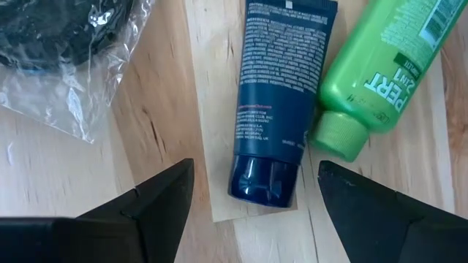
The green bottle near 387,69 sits 70 mm from the gripper's fingertips.
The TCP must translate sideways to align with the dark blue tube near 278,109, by 7 mm right.
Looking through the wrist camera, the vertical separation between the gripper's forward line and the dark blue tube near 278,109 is 32 mm up.
